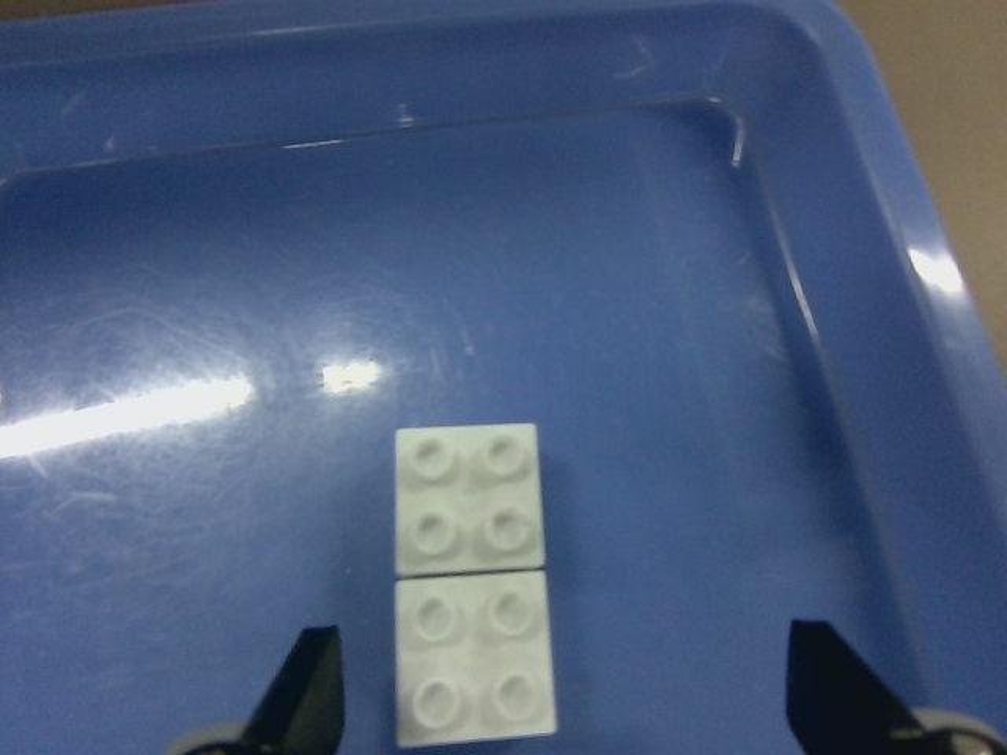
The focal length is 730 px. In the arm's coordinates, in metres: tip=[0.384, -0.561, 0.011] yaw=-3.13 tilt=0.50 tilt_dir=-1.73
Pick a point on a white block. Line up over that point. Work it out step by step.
White block: at (474, 651)
Spot straight below the gripper: (552, 643)
Gap right in the picture ~ -0.019 m
Gap up in the picture ~ -0.002 m
Picture right, in the arm's axes = (cos(yaw), sin(yaw)) = (cos(-3.13), sin(-3.13)) = (-1.000, -0.012)
Picture up, in the arm's axes = (-sin(yaw), cos(yaw)) = (0.012, -1.000)
Move = gap right * picture right + gap up * picture up = -0.019 * (-1.000, -0.012) + (-0.002) * (0.012, -1.000) = (0.019, 0.002) m
New position = tip + move = (0.384, -0.561) + (0.019, 0.002) = (0.403, -0.559) m
Distance to move = sqrt(0.019**2 + 0.002**2) = 0.019 m
Lined up before moving (within 0.02 m)? 0.019 < 0.02, so yes
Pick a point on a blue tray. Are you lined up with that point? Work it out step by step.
Blue tray: at (306, 228)
Spot straight below the gripper: (552, 643)
Gap right in the picture ~ -0.065 m
Gap up in the picture ~ 0.110 m
Picture right, in the arm's axes = (cos(yaw), sin(yaw)) = (cos(-3.13), sin(-3.13)) = (-1.000, -0.012)
Picture up, in the arm's axes = (-sin(yaw), cos(yaw)) = (0.012, -1.000)
Move = gap right * picture right + gap up * picture up = -0.065 * (-1.000, -0.012) + 0.110 * (0.012, -1.000) = (0.066, -0.109) m
New position = tip + move = (0.384, -0.561) + (0.066, -0.109) = (0.450, -0.670) m
Distance to move = sqrt(0.066**2 + (-0.109)**2) = 0.127 m
Lined up (within 0.02 m)? 0.127 >= 0.02, so no
